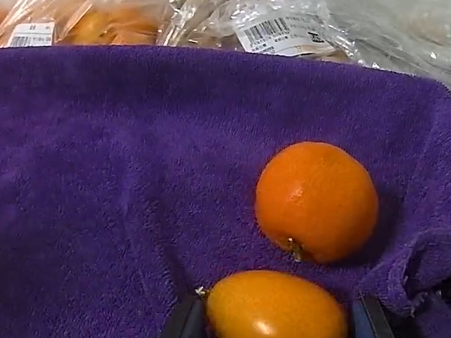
If this photo were flipped top to bottom, which half would the part of the purple cloth at [99, 176] appear in, left or right?
Answer: Left.
If the wrist turned the camera away from the purple cloth at [99, 176], would it be turning right or left?
Answer: Right.
